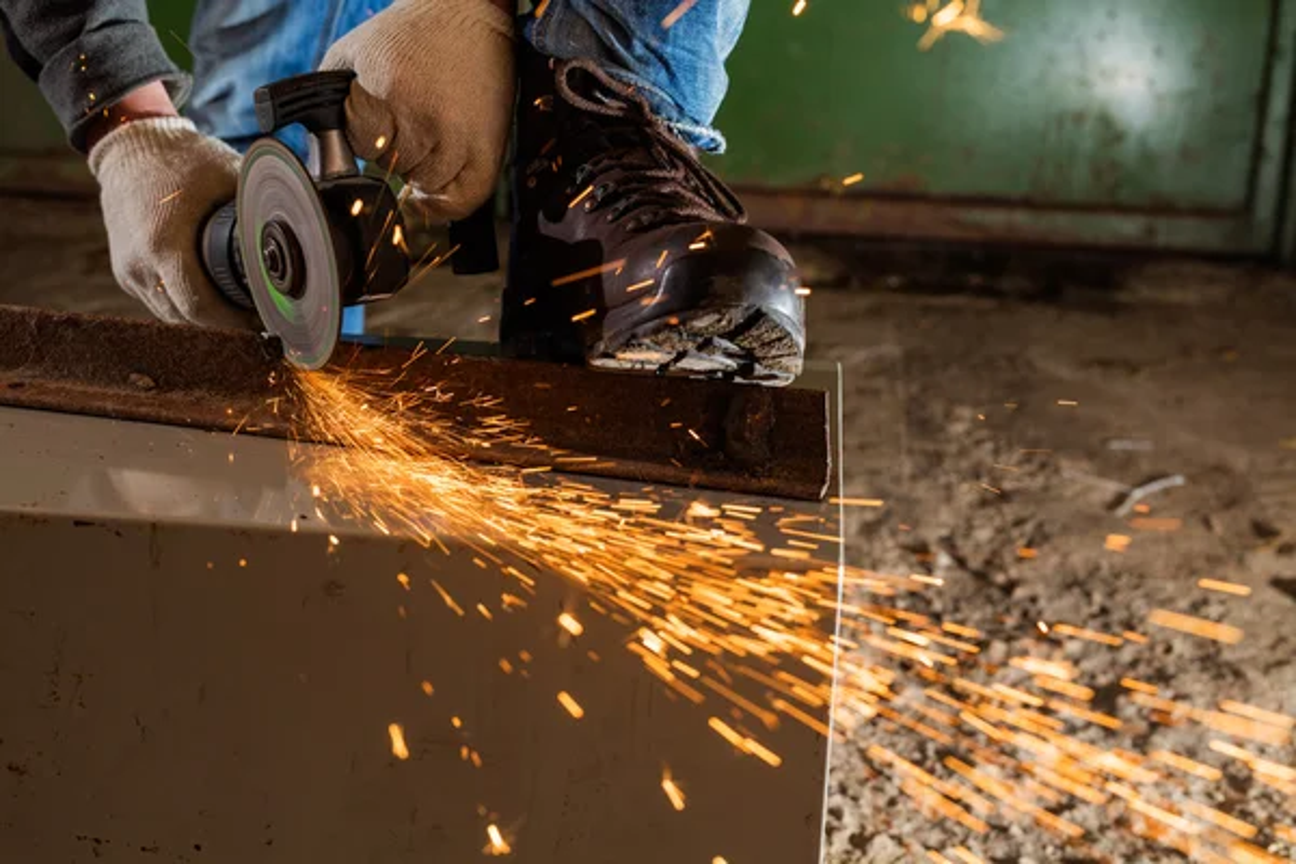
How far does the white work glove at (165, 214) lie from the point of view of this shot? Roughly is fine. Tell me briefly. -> About 113 cm from the camera.
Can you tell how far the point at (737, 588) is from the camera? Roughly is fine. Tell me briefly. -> Its depth is about 89 cm.
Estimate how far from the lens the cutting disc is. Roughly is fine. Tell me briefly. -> That's 101 cm.
